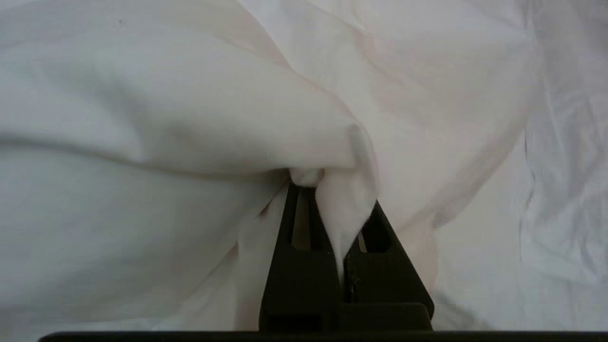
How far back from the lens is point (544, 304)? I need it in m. 0.399
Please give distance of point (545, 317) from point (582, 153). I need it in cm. 25.9
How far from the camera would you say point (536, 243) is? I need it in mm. 418
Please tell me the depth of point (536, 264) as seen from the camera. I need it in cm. 40.5
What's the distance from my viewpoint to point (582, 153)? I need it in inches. 18.4
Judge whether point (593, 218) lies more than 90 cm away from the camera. No.
